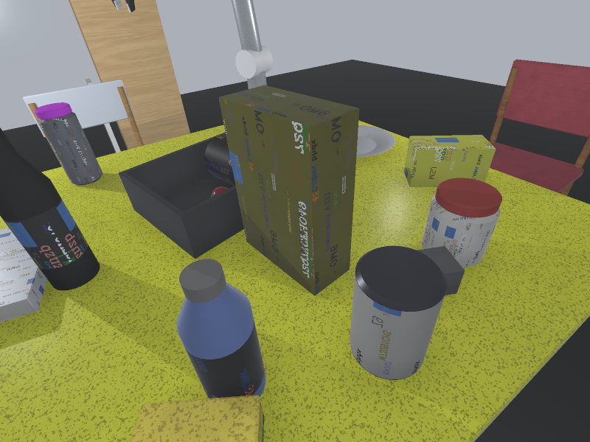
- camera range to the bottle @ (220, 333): 23cm
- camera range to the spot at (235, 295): 24cm
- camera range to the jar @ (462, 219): 37cm
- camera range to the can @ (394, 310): 24cm
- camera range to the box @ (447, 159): 54cm
